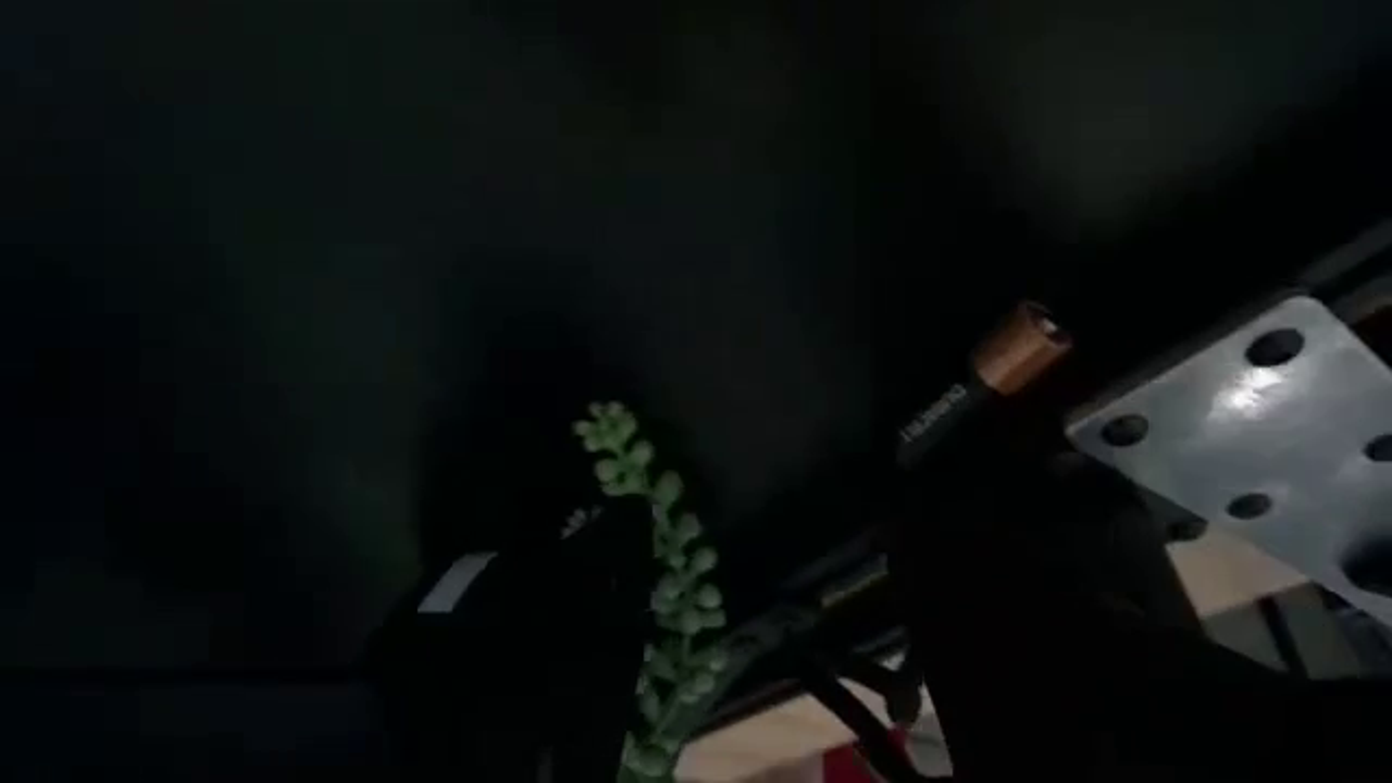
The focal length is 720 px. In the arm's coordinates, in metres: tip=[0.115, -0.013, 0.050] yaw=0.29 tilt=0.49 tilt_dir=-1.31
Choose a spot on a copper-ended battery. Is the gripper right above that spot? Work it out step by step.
Copper-ended battery: pixel (979, 381)
Spot straight below the gripper: (758, 268)
Offset right in the picture ≈ 0.052 m
Offset up in the picture ≈ -0.025 m
Picture right, in the arm's axes = (cos(yaw), sin(yaw)) = (cos(0.29), sin(0.29)) = (0.958, 0.286)
Picture up, in the arm's axes = (-sin(yaw), cos(yaw)) = (-0.286, 0.958)
Move = offset right · picture right + offset up · picture up = 0.052 · (0.958, 0.286) + (-0.025) · (-0.286, 0.958) = (0.057, -0.009) m
Target = tip + move = (0.115, -0.013) + (0.057, -0.009) = (0.172, -0.022) m
Distance to move = √(0.057² + (-0.009)²) = 0.058 m
Lined up (within 0.02 m)? 0.058 ≥ 0.02, so no
